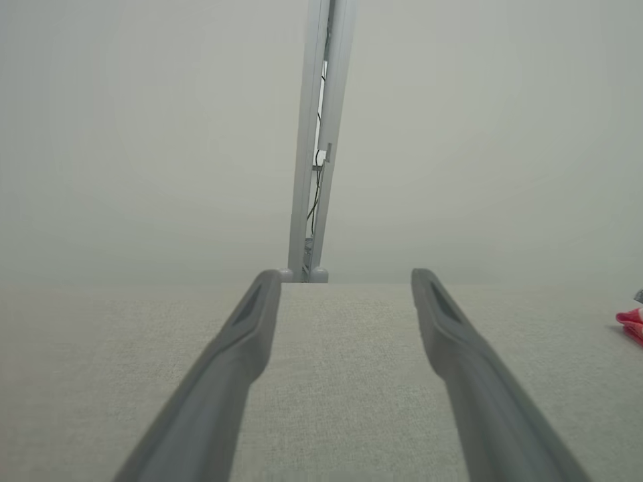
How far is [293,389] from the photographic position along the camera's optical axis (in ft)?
0.819

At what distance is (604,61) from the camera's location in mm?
622

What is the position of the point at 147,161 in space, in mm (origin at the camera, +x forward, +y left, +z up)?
(570, 288, 132)

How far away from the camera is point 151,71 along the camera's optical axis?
51.6 centimetres

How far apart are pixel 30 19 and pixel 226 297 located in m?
0.487

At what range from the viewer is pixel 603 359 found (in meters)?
0.322

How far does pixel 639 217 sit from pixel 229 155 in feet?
3.338

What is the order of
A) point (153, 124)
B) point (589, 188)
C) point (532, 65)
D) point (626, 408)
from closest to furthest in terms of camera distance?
point (626, 408) → point (153, 124) → point (532, 65) → point (589, 188)

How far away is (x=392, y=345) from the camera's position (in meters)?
0.308

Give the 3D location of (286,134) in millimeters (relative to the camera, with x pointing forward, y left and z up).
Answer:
(592, 62, 186)

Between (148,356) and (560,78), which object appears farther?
(560,78)

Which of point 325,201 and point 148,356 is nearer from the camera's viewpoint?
point 148,356

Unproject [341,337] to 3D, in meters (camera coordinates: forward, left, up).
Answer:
(0.313, -0.019, -0.090)

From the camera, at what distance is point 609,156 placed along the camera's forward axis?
0.713m

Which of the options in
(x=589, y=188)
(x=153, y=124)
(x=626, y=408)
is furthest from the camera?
(x=589, y=188)

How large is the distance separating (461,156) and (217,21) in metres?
0.500

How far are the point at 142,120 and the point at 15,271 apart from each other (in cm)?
35.7

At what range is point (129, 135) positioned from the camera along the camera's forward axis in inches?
21.60

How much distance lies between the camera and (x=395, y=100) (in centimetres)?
60.3

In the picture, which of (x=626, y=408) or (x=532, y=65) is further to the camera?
(x=532, y=65)

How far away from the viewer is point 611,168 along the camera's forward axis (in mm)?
725

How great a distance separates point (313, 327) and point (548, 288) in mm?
403

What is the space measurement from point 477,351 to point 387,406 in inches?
7.79
